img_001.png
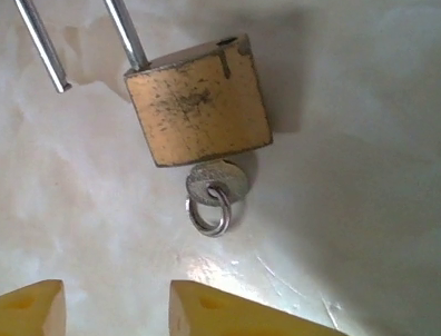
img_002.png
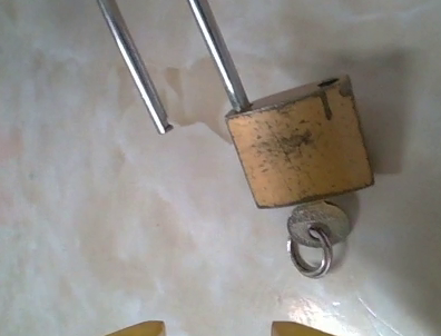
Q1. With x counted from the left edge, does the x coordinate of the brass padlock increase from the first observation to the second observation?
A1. yes

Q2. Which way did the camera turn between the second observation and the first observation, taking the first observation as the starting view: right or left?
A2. left

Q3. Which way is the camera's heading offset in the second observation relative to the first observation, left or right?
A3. left

